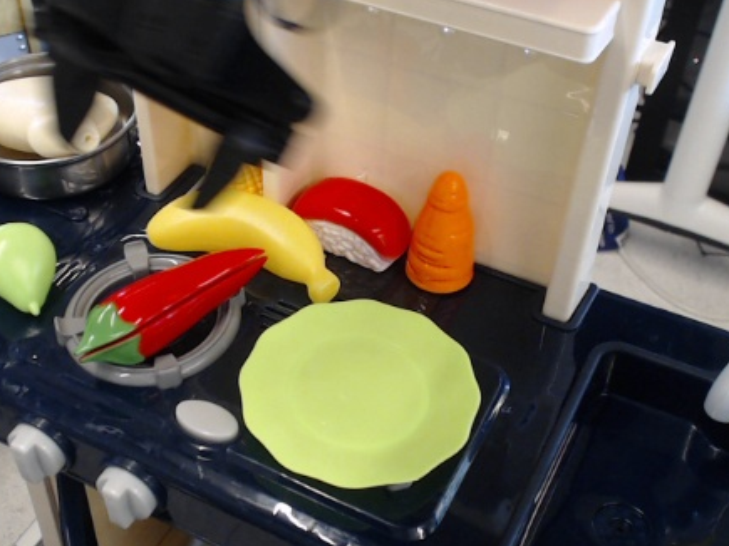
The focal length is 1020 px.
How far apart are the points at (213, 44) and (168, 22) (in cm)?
1.6
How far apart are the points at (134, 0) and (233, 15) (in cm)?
4.6
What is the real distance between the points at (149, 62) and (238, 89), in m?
0.038
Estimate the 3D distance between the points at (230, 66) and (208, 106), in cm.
2.0
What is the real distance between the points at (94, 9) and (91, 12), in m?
0.002
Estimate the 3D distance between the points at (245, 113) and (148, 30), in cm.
4.6
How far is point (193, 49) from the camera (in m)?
0.325
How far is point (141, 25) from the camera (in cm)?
32.6
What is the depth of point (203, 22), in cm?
31.4
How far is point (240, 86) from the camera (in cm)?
33.5
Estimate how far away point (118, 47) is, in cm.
34.9
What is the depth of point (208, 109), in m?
0.353
